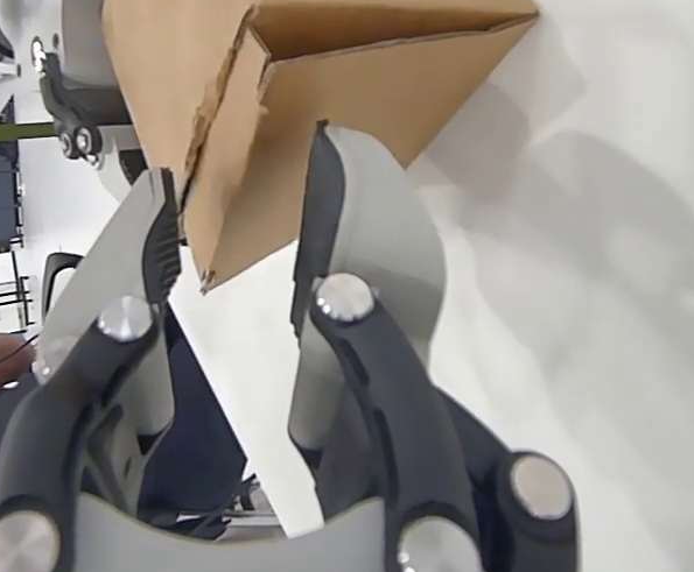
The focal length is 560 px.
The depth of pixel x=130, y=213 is 10.3 cm.
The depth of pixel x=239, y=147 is 11.8 cm.
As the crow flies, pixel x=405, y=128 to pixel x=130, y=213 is 8.3 cm.
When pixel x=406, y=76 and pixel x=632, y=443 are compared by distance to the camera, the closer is pixel x=406, y=76.
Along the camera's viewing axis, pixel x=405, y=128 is 15.4 cm out.
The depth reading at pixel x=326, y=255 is 9.7 cm.
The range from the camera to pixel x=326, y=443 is 9.5 cm.
